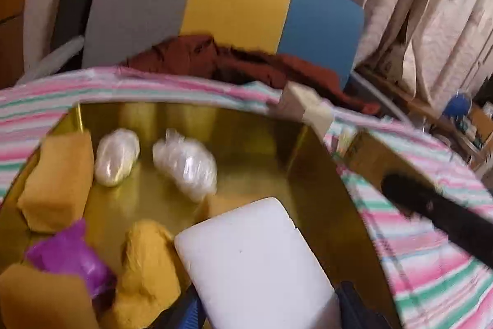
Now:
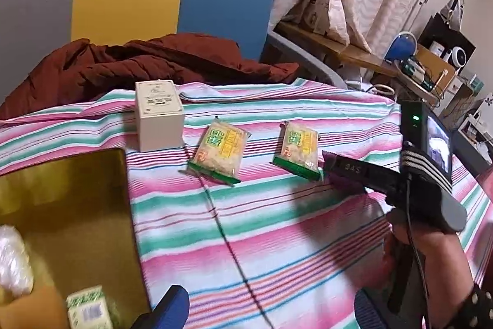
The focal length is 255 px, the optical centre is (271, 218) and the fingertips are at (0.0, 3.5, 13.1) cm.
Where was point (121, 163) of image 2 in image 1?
[307, 135]
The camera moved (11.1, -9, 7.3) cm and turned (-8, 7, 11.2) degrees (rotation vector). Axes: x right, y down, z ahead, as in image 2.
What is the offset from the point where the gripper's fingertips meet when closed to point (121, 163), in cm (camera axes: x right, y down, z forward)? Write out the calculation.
Match in image 1: (307, 135)
Lens distortion: too large to triangulate
Depth ≈ 19.4 cm
Right of the camera ≈ -13.2 cm
Down from the camera ≈ -4.8 cm
Offset = (right, down, depth) - fingertips = (-13.2, -4.8, 19.4) - (0.0, 3.5, 13.1) = (-13.2, -8.3, 6.3) cm
Between the fingers? no
